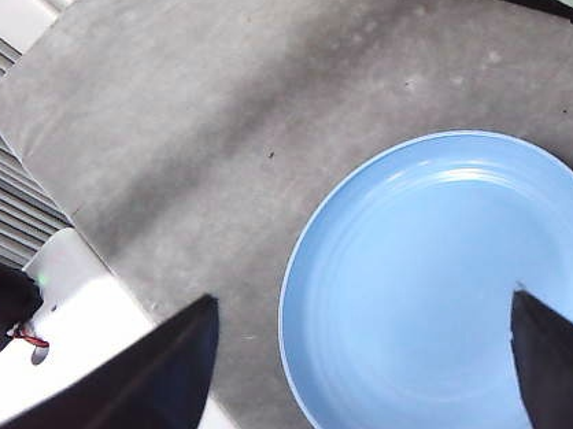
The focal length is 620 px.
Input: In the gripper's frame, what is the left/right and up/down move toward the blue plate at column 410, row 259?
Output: Right: 30 mm, down: 120 mm.
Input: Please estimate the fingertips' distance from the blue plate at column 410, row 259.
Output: 260 mm.
